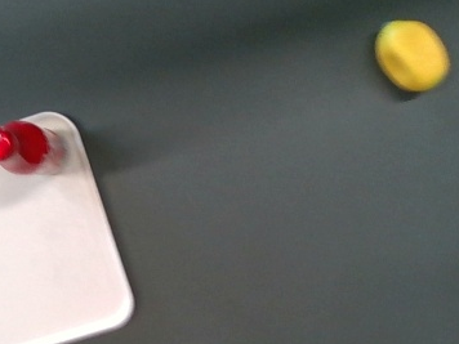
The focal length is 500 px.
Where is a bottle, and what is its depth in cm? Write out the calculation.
Position in the image: (25, 147)
Edges: (21, 121), (21, 173)
Span in the image = 173 - 121 = 52 px
Real span ≈ 4.7 cm
Depth = focal length × real span / span in the image = 500 × 4.7 / 52 = 45.2 cm
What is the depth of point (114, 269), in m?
0.599
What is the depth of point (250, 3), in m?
0.561
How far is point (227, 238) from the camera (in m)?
0.595
